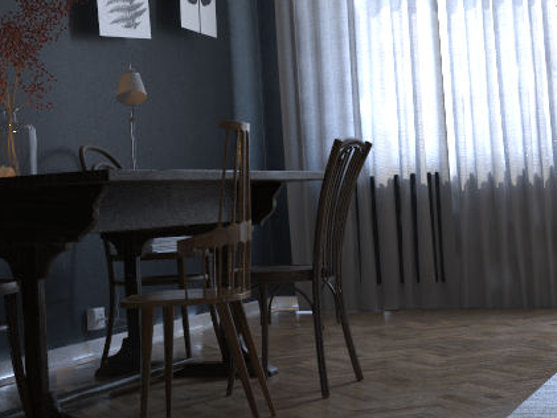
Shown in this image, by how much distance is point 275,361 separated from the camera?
15.2 ft

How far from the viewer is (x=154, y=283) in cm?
470

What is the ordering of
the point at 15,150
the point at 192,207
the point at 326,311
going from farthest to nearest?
the point at 326,311 → the point at 15,150 → the point at 192,207

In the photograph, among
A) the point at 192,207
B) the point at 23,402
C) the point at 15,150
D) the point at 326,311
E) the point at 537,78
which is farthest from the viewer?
the point at 326,311

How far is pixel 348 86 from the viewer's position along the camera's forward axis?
657cm

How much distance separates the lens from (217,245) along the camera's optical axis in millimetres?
3150

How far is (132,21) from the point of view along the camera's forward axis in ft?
17.6

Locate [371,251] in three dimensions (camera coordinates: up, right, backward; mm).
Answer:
(-236, 510, -6507)

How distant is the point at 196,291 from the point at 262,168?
353 centimetres

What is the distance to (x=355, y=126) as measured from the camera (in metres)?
6.52

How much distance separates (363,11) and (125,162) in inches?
72.7

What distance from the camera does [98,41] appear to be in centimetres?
526

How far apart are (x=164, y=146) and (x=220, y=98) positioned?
732mm

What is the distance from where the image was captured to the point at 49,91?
192 inches

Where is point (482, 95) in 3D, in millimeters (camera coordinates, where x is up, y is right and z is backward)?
(602, 1082, -6246)

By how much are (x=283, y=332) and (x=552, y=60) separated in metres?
1.98

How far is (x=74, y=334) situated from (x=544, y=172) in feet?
8.52

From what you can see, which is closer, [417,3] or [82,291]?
[82,291]

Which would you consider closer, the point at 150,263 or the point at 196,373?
the point at 196,373

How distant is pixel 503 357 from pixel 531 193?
6.29 feet

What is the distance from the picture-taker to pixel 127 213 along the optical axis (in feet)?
11.3

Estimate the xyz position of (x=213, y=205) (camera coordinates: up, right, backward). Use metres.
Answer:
(0.01, -0.22, -3.97)

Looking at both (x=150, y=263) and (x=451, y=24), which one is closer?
(x=150, y=263)
